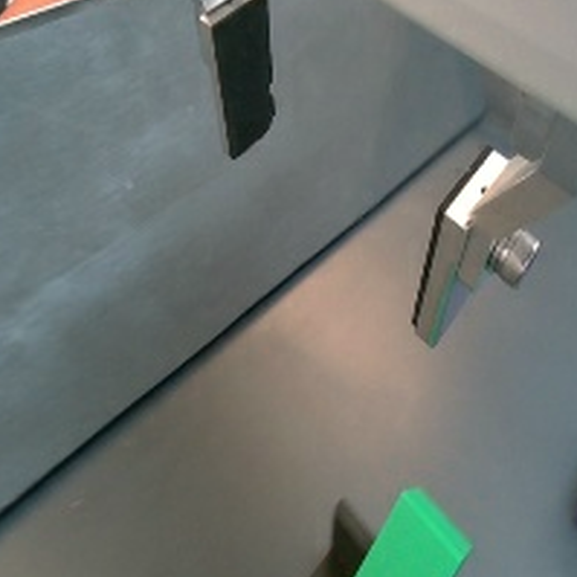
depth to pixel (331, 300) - 37.5 cm
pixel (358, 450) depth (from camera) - 30.0 cm
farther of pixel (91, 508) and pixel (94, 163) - pixel (94, 163)
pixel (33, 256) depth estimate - 29.9 cm
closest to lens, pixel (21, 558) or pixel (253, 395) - pixel (21, 558)
